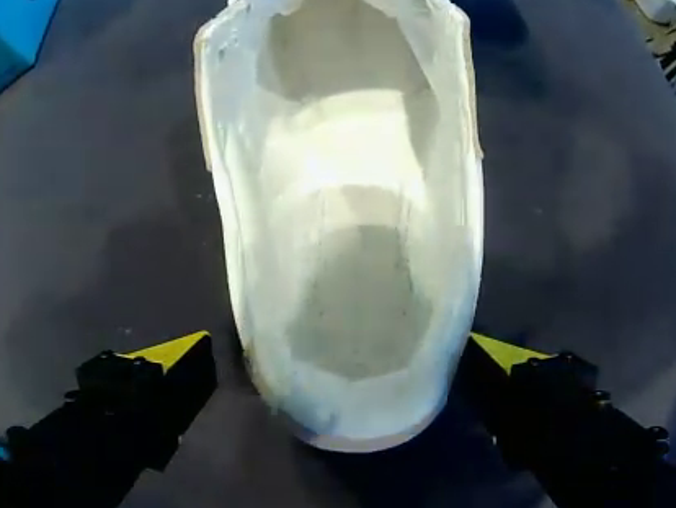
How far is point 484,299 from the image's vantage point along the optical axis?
0.600ft

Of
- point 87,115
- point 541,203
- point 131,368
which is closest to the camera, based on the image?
point 131,368

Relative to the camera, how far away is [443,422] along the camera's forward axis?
17.8cm

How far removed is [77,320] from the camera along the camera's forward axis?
0.194 meters

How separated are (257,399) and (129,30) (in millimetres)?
312

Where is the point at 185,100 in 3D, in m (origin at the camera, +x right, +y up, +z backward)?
(-0.107, 0.103, -0.205)

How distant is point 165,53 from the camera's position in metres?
0.211

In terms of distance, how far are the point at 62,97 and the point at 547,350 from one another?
426 millimetres

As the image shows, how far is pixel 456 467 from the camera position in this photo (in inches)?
6.83

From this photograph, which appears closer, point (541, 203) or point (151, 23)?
point (541, 203)

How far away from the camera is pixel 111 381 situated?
0.065 m

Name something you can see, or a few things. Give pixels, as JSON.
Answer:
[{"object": "sneaker", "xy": [343, 216]}]

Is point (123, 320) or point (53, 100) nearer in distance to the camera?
point (123, 320)

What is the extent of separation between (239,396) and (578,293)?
0.703 ft

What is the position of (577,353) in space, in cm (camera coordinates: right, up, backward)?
(15.0, -6.9, -17.5)

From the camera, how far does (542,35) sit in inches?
7.76

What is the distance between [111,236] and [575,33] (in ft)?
1.302

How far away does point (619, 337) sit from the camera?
6.82 inches
